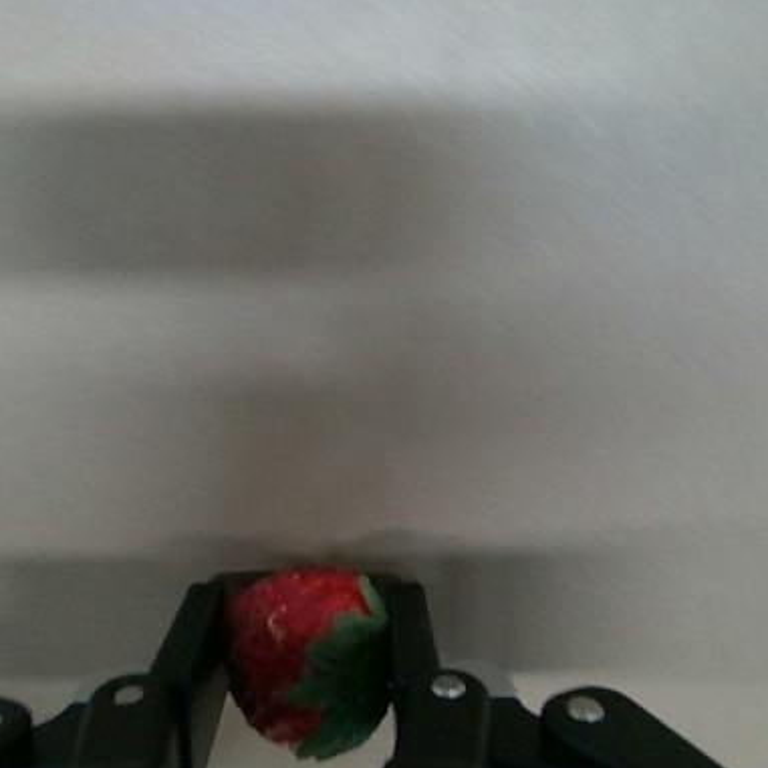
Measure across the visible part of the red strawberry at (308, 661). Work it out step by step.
Real span ≈ 3.3 cm
Edge pixels: (305, 567), (312, 756)
Span in pixels = √((312 − 305)² + (756 − 567)²) = 189 px
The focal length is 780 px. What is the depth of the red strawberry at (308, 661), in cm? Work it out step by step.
Depth = focal length × real span ÷ span in pixels = 780 × 3.3 ÷ 189 = 13.6 cm
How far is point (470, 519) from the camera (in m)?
0.148
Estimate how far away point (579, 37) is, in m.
0.127
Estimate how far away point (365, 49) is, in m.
0.128
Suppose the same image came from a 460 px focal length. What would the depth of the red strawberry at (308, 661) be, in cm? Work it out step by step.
Depth = focal length × real span ÷ span in pixels = 460 × 3.3 ÷ 189 = 8.0 cm
